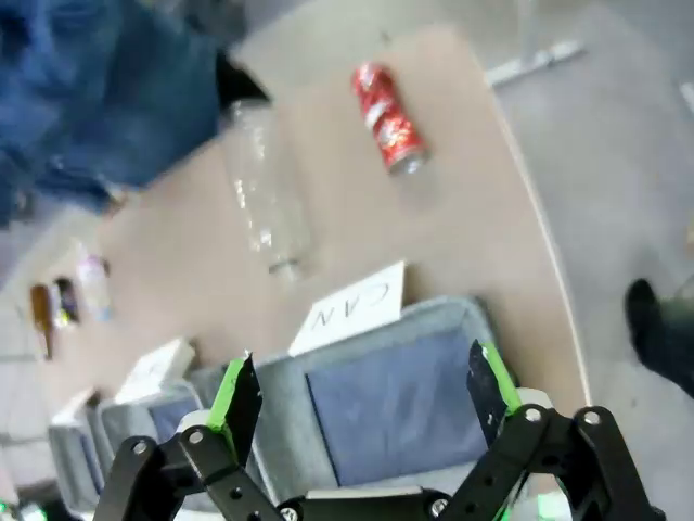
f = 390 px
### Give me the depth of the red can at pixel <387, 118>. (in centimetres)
About 43 cm.

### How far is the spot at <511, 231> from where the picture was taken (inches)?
About 16 in from the camera.

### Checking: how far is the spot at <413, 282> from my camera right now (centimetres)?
Roughly 46 cm.

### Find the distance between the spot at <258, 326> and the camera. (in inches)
That's 21 in.

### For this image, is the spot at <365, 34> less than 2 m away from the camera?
Yes

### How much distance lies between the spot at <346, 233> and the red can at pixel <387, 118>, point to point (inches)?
It's about 6 in.

